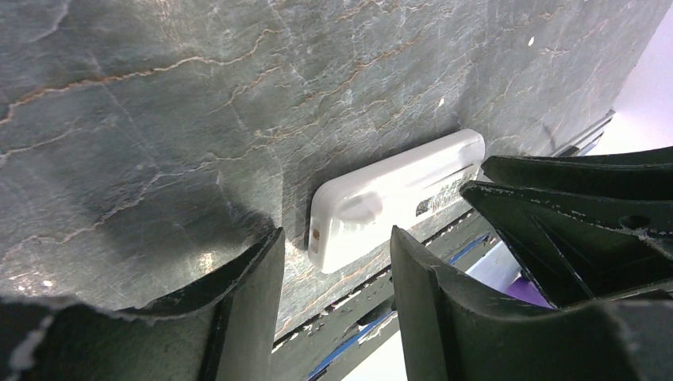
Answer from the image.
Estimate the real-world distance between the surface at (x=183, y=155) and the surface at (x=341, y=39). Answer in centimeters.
about 6.6 centimeters
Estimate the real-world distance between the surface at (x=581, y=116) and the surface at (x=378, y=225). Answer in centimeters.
about 43.5 centimeters
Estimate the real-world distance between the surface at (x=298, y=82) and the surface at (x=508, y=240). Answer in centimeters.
about 14.4 centimeters
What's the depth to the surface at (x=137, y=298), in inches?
about 4.6 inches
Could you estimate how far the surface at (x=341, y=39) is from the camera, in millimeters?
about 121 millimeters
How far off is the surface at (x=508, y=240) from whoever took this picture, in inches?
about 7.4 inches
